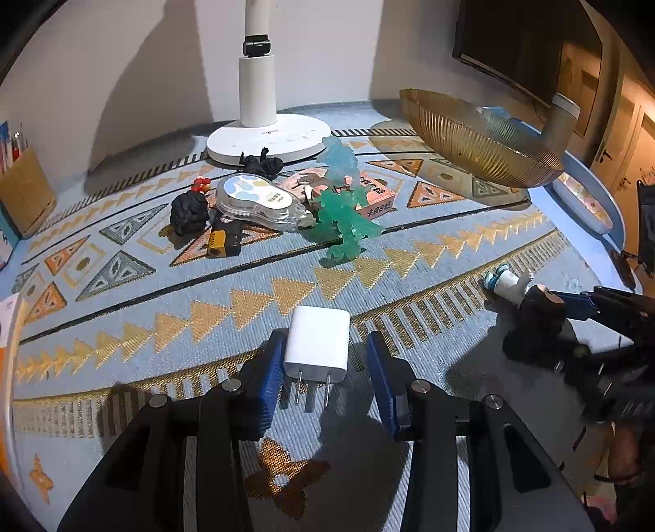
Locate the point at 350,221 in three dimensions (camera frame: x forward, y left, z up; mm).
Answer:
(157, -16, 33)

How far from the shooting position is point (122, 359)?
0.357 feet

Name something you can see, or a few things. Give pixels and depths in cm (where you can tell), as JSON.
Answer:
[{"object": "cork pen holder", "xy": [25, 197]}, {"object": "white plug charger", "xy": [317, 344], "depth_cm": 10.2}, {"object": "patterned cloth", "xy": [123, 295], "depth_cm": 13.6}, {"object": "amber ribbed glass bowl", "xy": [479, 139]}, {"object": "green dinosaur", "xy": [344, 221], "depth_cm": 15.8}, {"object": "pink box", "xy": [373, 197], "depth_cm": 18.2}]

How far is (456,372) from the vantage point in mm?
120

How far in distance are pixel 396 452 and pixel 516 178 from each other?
292 mm

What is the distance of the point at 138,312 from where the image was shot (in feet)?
0.427

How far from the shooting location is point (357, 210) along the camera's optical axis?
0.173 m

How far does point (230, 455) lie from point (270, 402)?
31 mm

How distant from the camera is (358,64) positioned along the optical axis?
0.313m

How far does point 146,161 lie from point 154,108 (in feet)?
0.296

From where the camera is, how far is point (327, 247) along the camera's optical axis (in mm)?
173

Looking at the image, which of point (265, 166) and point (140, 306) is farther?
point (265, 166)

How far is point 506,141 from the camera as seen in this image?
32.9 cm

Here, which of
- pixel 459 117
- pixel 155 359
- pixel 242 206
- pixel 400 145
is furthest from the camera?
pixel 459 117

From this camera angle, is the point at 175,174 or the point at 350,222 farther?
the point at 175,174

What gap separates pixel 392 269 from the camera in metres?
0.165

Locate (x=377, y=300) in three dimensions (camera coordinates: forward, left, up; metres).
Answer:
(0.148, -0.032, -0.016)

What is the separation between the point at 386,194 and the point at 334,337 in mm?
129
